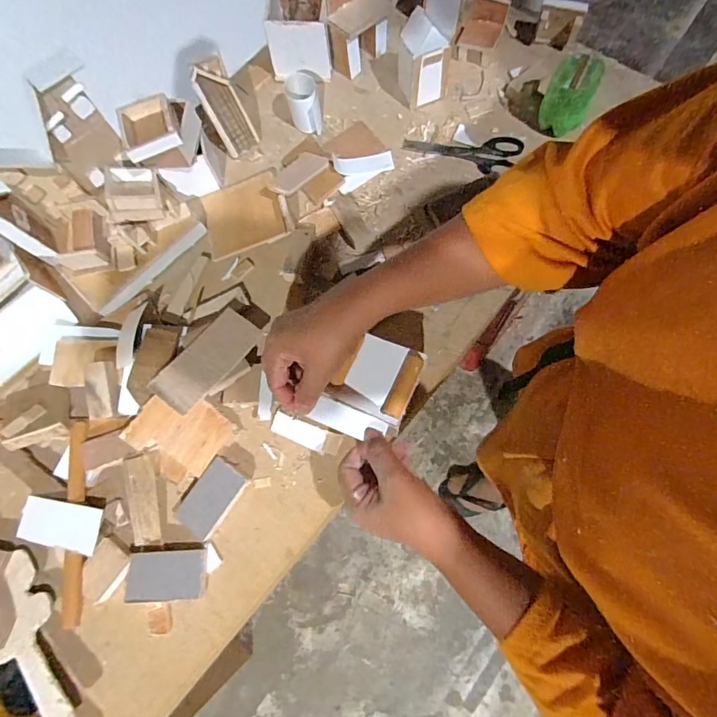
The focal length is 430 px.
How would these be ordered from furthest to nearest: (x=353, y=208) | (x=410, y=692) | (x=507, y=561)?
(x=410, y=692), (x=353, y=208), (x=507, y=561)

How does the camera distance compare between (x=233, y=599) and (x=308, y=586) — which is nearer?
(x=233, y=599)

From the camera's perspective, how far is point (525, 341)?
126.4cm

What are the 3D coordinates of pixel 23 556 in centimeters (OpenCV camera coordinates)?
(-34.8, 20.5, 44.4)

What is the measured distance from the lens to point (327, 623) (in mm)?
1118

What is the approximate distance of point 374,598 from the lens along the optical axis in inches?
44.37

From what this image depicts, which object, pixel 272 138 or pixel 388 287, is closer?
pixel 388 287

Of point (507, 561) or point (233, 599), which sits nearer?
point (507, 561)

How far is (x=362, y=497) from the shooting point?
37.4 centimetres

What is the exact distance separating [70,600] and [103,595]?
0.031 m

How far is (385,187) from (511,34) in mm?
298

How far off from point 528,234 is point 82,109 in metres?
0.501

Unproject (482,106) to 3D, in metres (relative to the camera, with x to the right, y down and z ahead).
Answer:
(0.168, -0.343, 0.583)

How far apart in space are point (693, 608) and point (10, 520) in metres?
0.611

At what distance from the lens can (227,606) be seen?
42.9cm

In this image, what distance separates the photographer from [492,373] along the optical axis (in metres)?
1.263

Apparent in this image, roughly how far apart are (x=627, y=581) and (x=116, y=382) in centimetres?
50.3

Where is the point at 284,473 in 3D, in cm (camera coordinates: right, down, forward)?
(-8.0, 12.4, 46.3)

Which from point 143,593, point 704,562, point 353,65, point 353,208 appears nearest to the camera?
point 704,562

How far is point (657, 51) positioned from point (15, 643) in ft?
7.466

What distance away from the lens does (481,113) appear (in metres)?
0.580

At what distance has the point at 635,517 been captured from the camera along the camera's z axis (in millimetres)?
249

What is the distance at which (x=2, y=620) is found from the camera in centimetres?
41.5
